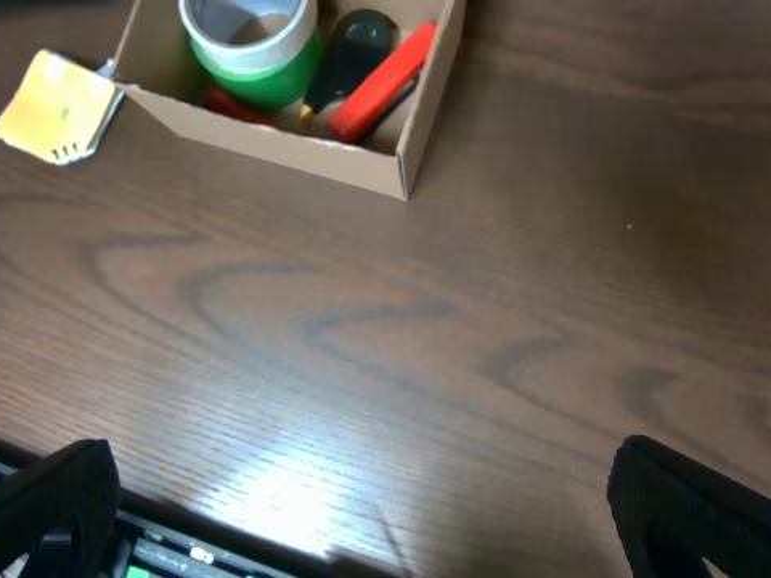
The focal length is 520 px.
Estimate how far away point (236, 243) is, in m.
0.401
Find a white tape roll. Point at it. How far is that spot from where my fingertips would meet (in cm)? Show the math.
Where the fingertips would meet: pixel (358, 478), depth ≈ 9.5 cm
White tape roll: pixel (248, 58), depth ≈ 31.8 cm
Forward = object depth - fingertip depth = 31.8 - 9.5 = 22.3 cm
Right of the fingertips ≈ -6.8 cm
Down from the fingertips ≈ -17.5 cm
Total distance = sqrt(forward^2 + right^2 + down^2) = sqrt(22.3^2 + (-6.8)^2 + (-17.5)^2) = 29.2 cm
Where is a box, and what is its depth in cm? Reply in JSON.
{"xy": [163, 79], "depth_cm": 36.1}
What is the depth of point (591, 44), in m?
0.382
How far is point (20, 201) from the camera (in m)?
0.428
